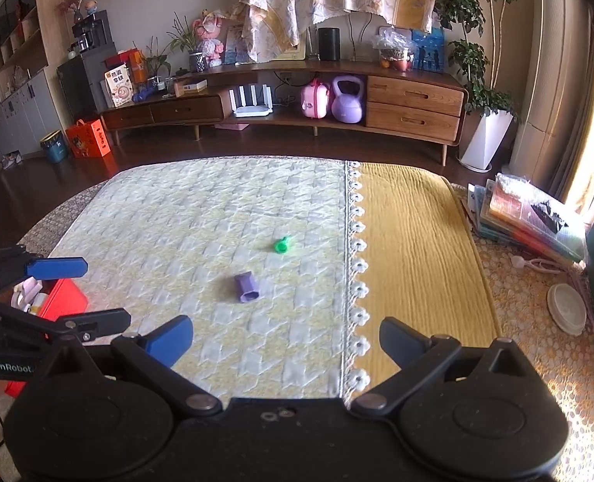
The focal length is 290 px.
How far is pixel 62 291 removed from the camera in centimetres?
26.5

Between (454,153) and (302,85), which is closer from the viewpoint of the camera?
(454,153)

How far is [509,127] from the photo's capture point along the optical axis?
4.062 ft

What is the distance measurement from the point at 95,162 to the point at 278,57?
158.3 centimetres

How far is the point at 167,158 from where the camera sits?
164.9 cm

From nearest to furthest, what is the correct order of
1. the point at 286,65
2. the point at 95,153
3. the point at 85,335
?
1. the point at 85,335
2. the point at 286,65
3. the point at 95,153

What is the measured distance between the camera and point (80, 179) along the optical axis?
1.665 metres

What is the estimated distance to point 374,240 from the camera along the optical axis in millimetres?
372

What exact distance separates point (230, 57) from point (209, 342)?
1.871 meters

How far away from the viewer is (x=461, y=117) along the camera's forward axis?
1.210 m

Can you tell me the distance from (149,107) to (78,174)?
794 mm

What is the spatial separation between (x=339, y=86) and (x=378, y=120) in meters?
0.281

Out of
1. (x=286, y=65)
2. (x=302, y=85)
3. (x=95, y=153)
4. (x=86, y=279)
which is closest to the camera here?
(x=86, y=279)

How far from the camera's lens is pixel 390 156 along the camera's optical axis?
1476 millimetres

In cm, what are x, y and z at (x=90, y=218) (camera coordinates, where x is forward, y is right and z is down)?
(44.9, -39.2, -4.6)

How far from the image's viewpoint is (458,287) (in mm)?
308

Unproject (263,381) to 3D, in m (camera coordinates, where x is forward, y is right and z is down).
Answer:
(0.244, -0.031, 0.130)

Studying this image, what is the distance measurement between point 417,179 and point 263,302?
0.341 metres

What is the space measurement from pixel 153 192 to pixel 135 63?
200.1 centimetres

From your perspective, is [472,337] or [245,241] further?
[245,241]

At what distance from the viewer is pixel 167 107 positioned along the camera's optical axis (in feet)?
5.320

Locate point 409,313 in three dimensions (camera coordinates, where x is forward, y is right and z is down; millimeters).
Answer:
(289, 122, 77)

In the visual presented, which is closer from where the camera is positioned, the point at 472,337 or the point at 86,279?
the point at 472,337
